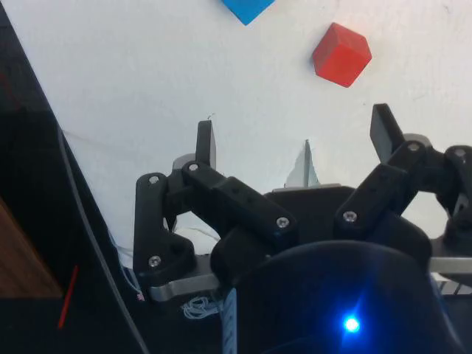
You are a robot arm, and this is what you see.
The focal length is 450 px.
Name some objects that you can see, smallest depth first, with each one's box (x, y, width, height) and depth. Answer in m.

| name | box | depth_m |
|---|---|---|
| red cube | [313, 23, 59, 64] | 0.534 |
| coiled white cable | [181, 296, 42, 23] | 1.056 |
| brown wooden panel | [0, 198, 63, 100] | 1.088 |
| thin red stick | [58, 265, 21, 65] | 1.205 |

